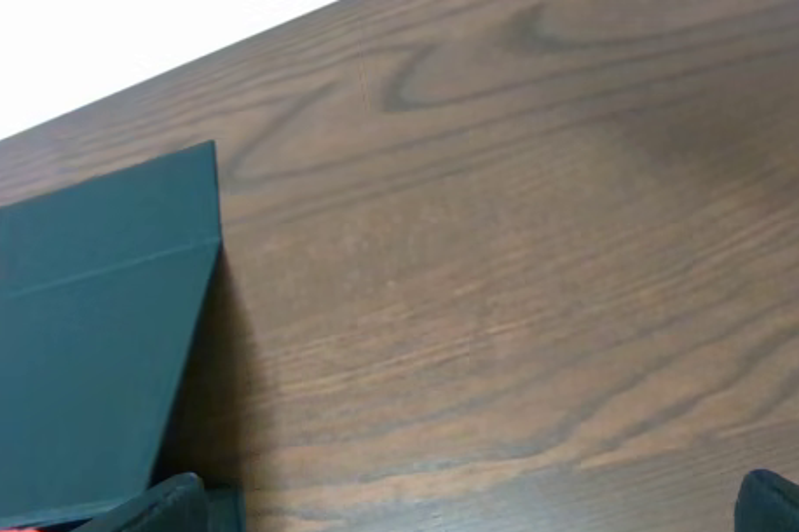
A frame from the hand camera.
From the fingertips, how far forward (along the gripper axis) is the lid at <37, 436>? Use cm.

Around 19.2 centimetres.

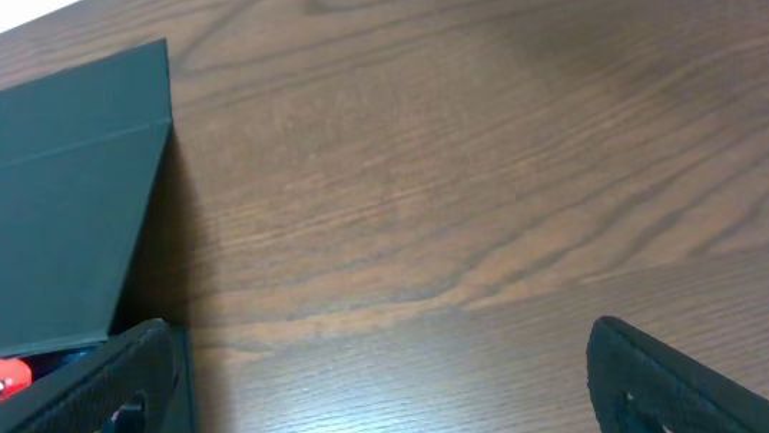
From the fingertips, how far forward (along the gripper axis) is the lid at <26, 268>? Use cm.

Around 20.2 centimetres.

